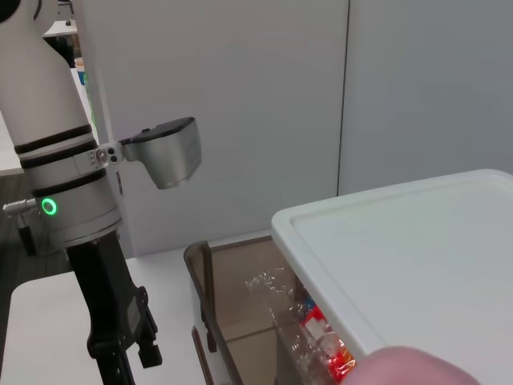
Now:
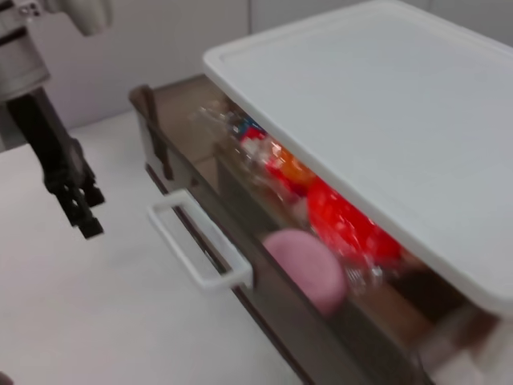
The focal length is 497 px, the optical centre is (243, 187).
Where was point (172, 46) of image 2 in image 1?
[259, 186]
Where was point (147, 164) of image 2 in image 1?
[194, 329]
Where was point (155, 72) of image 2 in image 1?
[239, 210]
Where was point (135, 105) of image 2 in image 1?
[188, 264]
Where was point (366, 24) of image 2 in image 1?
[469, 201]
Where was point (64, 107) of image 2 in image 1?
[143, 235]
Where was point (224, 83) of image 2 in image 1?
[289, 254]
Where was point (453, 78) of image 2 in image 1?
out of view
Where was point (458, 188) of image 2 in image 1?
out of view
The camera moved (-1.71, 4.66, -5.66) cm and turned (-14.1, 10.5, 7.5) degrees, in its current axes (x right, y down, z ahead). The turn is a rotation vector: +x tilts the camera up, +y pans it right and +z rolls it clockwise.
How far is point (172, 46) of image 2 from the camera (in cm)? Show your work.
Match in image 1: (259, 186)
Lens distortion: small
With the camera's turn undone = (259, 186) rotated by (14.1, -10.5, -7.5) degrees = (158, 64)
Parallax in y = 64 - 46 = 18 px
Pixels from centre = 64 - 187 = -123 px
Depth = (focal length * move down - pixels from centre * move ahead) / parallax = (497 * 4.66 - (-123) * (-5.66)) / 18 = (2316.02 - 696.18) / 18 = 1619.84 / 18 = 90.0 cm
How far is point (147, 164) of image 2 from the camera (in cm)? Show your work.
Match in image 1: (194, 329)
Lens distortion: small
With the camera's turn undone = (194, 329) rotated by (14.1, -10.5, -7.5) degrees = (114, 216)
Parallax in y = 216 - 164 = 52 px
Pixels from centre = 216 - 187 = 29 px
Depth = (focal length * move down - pixels from centre * move ahead) / parallax = (497 * 4.66 - 29 * (-5.66)) / 52 = (2316.02 - (-164.14)) / 52 = 2480.16 / 52 = 47.7 cm
